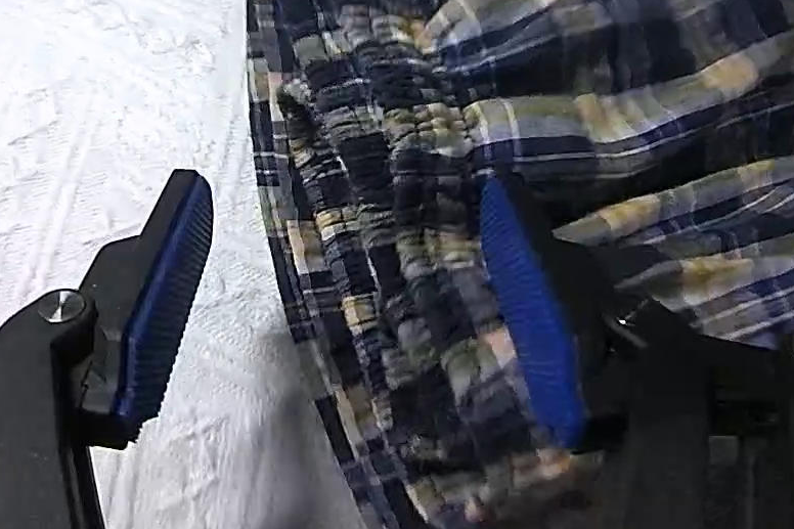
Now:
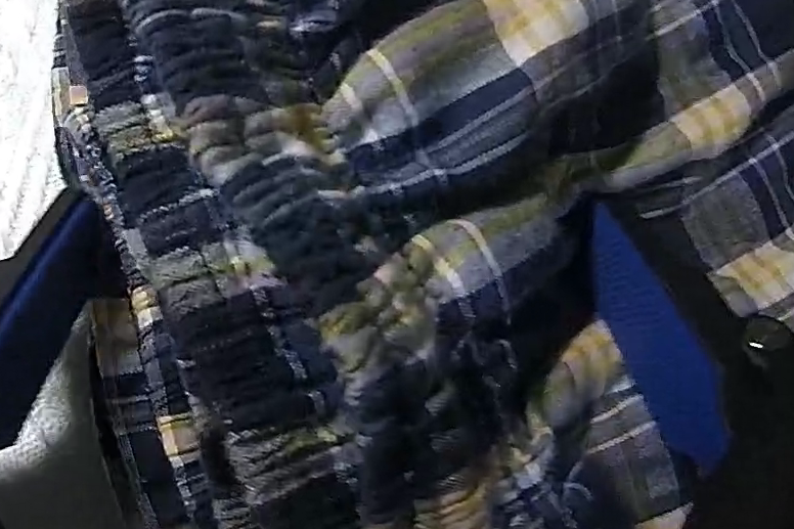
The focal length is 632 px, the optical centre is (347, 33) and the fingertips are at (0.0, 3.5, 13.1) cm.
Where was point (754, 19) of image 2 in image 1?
[756, 12]
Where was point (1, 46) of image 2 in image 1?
[199, 40]
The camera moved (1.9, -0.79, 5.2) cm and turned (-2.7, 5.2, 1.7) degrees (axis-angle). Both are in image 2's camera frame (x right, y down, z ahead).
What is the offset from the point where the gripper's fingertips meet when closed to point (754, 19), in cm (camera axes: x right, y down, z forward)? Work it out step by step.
In image 1: (756, 12)
Lens distortion: too large to triangulate
Depth by eye: about 11.1 cm
Right of the camera: about 8.4 cm
Down from the camera: about -0.3 cm
From the fingertips = (right, down, depth) - fingertips = (8.4, -0.3, 11.1) - (0.0, 3.5, 13.1) = (8.4, -3.8, -2.0) cm
Between the fingers? no
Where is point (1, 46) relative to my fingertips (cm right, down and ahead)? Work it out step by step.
In image 1: (199, 40)
Lens distortion: too large to triangulate
Depth by eye: about 13.2 cm
Right of the camera: about -8.1 cm
Down from the camera: about 0.3 cm
From the fingertips = (right, down, depth) - fingertips = (-8.1, 0.3, 13.2) - (0.0, 3.5, 13.1) = (-8.1, -3.2, 0.1) cm
Between the fingers? no
